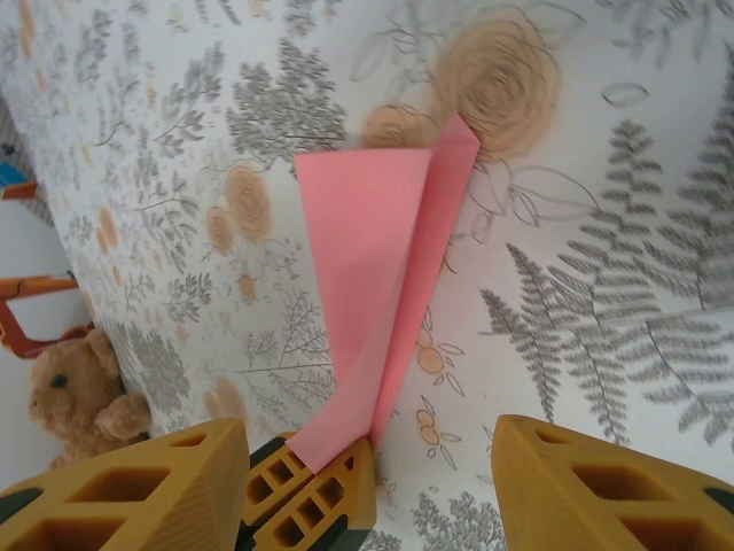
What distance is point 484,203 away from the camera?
14.1 centimetres

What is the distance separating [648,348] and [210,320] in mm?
275

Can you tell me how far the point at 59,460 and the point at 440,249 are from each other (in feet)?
2.05

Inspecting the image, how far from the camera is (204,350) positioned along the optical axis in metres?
0.34

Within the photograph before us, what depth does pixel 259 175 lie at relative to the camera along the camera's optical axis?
0.22 m

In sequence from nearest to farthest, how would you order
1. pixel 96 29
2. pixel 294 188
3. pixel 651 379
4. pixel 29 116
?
pixel 651 379
pixel 294 188
pixel 96 29
pixel 29 116

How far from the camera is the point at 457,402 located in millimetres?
174

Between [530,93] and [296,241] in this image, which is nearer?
[530,93]

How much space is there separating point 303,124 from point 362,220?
0.05m

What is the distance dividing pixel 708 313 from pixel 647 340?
0.02 metres

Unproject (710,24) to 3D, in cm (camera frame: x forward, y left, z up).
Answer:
(9.2, -7.0, 5.1)

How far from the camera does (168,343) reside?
40.4 cm

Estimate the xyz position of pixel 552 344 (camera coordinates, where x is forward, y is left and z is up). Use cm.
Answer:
(13.9, -5.7, -2.2)

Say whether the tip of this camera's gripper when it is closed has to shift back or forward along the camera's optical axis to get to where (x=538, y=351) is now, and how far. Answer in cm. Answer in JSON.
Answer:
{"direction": "forward", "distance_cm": 5.0}

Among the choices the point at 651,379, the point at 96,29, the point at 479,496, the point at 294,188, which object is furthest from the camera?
the point at 96,29

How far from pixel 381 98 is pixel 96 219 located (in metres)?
0.40

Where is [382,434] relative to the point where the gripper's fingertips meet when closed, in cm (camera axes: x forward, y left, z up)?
(12.0, -0.6, -4.1)

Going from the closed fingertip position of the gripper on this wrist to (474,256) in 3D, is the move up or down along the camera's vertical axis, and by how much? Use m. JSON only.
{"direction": "up", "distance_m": 0.040}

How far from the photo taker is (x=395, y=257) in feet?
0.55

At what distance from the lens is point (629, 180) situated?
0.364ft

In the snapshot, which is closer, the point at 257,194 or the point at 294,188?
the point at 294,188

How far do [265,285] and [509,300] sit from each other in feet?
0.48

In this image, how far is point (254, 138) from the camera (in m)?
0.22

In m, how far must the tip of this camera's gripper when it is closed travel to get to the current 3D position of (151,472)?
0.04

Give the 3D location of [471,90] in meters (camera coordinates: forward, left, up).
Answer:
(0.133, -0.031, 0.054)

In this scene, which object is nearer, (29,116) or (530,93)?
(530,93)

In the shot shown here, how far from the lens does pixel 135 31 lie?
0.27 meters
